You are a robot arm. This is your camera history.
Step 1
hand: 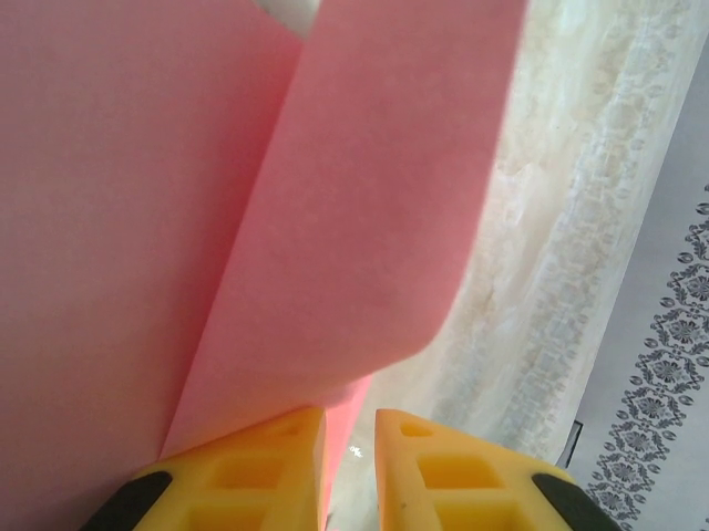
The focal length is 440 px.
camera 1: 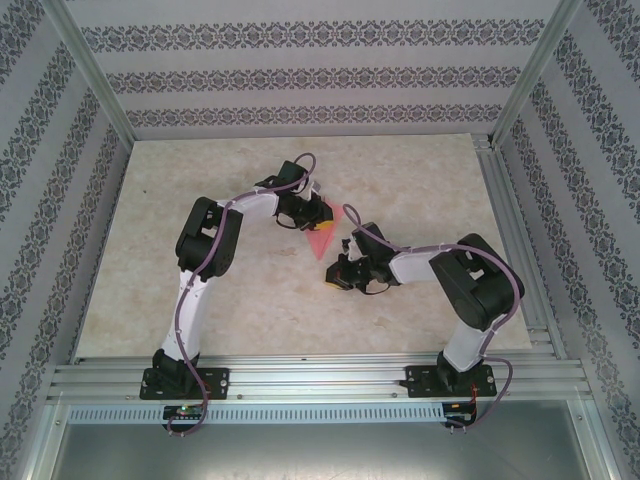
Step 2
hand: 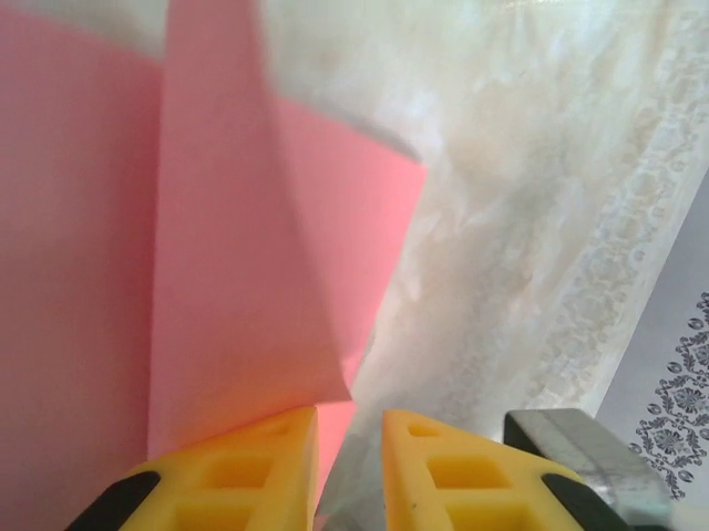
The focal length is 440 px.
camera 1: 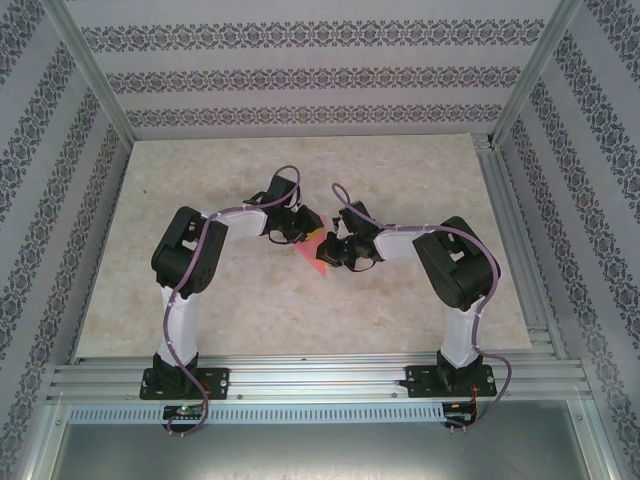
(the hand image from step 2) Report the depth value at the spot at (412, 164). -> 10.1 cm
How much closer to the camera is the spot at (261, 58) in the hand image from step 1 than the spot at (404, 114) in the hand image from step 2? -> 3.6 cm
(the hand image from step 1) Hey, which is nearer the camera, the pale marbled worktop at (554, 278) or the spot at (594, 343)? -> The pale marbled worktop at (554, 278)
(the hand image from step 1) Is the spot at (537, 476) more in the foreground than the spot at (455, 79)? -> Yes
